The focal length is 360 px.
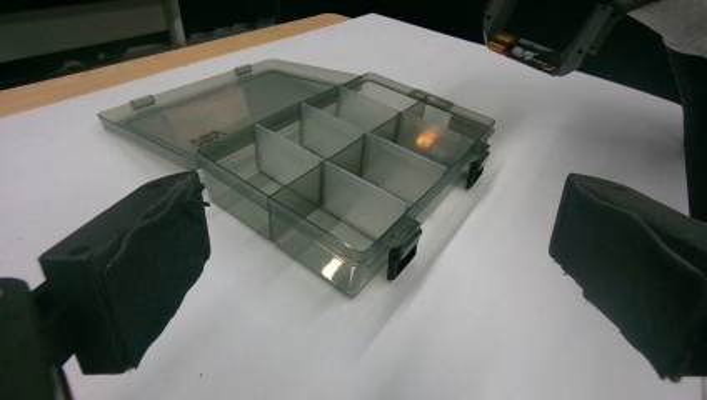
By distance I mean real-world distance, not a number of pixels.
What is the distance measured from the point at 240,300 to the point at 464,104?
13.35 inches

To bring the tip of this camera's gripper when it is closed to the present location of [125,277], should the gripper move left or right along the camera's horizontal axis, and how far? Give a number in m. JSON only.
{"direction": "left", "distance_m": 0.049}

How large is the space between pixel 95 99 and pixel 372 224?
299 mm

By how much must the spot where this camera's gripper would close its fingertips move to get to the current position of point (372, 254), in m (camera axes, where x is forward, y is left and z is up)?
(0.068, 0.000, -0.025)

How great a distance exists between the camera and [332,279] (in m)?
0.205

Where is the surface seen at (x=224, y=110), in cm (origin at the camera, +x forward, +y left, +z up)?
(34.5, 12.3, 8.6)

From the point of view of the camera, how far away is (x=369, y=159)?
0.269 metres

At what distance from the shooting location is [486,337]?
194mm

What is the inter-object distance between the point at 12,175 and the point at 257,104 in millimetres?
198

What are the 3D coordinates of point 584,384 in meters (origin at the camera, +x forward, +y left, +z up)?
(0.180, -0.115, -0.092)

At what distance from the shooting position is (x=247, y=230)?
0.234 m

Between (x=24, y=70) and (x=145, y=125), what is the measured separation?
5.488 feet

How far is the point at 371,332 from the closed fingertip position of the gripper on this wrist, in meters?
0.102

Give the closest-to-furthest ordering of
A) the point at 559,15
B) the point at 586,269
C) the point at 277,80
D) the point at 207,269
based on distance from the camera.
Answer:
the point at 586,269 → the point at 207,269 → the point at 559,15 → the point at 277,80

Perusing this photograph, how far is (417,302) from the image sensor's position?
0.677 feet

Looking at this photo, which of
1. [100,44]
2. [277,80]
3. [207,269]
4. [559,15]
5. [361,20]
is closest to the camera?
[207,269]

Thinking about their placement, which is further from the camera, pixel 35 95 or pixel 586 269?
pixel 35 95

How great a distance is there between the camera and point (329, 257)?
195 millimetres

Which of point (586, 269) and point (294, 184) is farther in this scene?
point (294, 184)

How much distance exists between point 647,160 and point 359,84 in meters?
0.302

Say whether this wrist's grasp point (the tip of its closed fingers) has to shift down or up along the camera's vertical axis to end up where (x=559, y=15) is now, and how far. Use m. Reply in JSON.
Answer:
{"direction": "up", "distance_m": 0.121}

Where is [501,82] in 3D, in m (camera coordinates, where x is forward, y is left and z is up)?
(0.485, -0.198, 0.159)

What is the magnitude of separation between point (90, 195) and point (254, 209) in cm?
12.1

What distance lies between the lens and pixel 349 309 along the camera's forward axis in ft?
0.651

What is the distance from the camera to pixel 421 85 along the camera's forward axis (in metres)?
0.447

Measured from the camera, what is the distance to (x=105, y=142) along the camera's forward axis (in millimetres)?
290

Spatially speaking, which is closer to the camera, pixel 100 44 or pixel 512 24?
pixel 512 24
